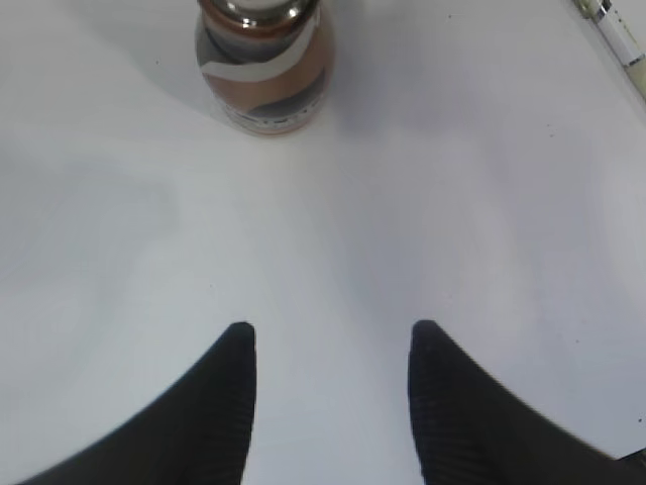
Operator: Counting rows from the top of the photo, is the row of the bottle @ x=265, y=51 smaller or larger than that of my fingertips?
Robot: smaller
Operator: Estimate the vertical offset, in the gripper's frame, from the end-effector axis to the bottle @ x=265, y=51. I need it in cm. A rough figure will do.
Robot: up by 7 cm
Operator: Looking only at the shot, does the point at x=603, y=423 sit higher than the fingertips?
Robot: no
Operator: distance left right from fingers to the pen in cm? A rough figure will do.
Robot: right by 17 cm
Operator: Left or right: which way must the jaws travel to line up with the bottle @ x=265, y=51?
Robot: left
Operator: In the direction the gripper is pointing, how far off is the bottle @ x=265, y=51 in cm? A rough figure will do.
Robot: about 8 cm
